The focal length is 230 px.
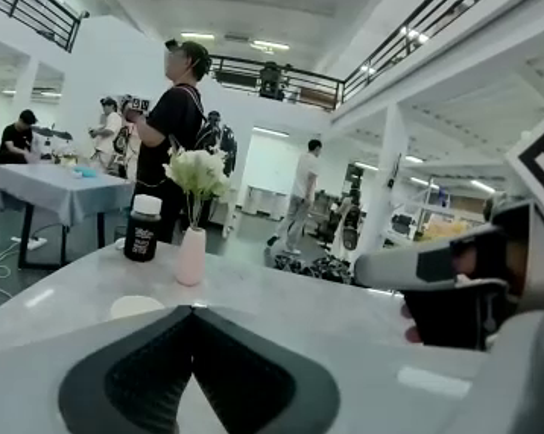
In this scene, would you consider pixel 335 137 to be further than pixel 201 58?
Yes

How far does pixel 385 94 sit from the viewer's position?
10.105ft

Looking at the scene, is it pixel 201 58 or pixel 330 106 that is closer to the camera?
pixel 201 58

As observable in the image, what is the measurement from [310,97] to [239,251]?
4.16 m

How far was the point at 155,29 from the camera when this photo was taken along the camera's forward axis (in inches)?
209.61

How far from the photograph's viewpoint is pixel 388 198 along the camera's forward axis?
294.0 cm

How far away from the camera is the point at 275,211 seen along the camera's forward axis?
606.0cm

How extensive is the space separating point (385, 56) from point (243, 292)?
15.266 ft

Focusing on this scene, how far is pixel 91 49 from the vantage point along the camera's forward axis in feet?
8.84

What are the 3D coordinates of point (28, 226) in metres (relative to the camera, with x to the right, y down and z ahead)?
(-1.533, 0.111, 0.937)

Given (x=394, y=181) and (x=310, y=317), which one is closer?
(x=310, y=317)

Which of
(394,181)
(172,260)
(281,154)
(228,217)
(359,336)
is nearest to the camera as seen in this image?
(359,336)

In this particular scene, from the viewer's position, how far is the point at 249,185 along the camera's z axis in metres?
5.86

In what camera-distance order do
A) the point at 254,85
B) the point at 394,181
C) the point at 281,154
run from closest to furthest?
1. the point at 394,181
2. the point at 254,85
3. the point at 281,154

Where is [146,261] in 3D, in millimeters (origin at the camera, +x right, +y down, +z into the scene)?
(-296, 117, 497)

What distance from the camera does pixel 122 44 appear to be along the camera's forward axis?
281.5 centimetres

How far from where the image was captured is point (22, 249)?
927mm

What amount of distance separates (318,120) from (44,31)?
608.0 cm

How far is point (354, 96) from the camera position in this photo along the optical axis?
3937 mm

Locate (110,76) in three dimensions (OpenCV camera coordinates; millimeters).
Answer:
(-2659, -2495, 2862)

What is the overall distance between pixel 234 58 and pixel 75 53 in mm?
3542

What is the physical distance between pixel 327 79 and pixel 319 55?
274.3cm

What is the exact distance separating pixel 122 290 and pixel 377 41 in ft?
21.85
